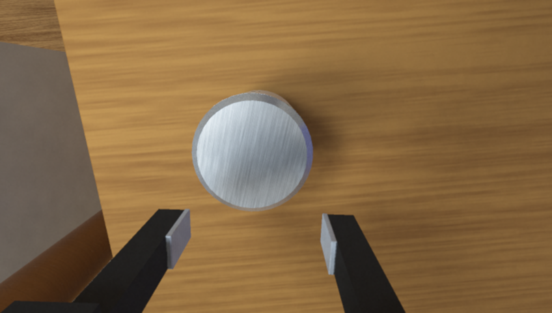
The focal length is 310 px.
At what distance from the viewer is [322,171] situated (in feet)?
0.985

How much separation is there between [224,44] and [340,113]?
0.123m

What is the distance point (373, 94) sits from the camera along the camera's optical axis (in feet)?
0.931

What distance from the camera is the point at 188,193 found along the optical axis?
11.96 inches

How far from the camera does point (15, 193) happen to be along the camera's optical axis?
0.607 metres

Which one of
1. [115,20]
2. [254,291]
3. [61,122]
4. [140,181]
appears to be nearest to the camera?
[115,20]

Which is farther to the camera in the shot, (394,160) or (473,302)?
(473,302)

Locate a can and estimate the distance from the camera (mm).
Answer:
(252, 151), 182 mm

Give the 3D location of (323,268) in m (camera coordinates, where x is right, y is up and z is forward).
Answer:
(0.051, -0.119, 0.325)

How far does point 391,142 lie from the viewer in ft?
0.966

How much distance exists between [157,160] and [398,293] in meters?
0.289

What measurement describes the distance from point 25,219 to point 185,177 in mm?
544

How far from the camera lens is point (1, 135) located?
0.586m

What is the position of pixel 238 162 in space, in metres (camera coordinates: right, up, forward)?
(-0.023, -0.004, 0.184)

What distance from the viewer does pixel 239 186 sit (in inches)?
7.37

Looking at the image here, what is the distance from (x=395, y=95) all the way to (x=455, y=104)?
0.189 ft

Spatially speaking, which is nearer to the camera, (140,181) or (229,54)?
(229,54)

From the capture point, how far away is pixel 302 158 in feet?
0.602
